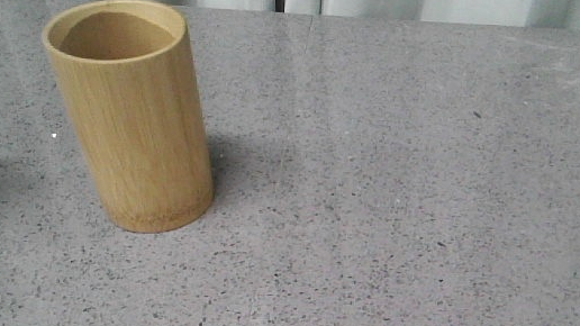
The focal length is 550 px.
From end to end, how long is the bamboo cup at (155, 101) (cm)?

around 14.7 cm

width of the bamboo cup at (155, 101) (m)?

around 0.074 m

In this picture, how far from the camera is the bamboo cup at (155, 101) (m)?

around 0.313 m

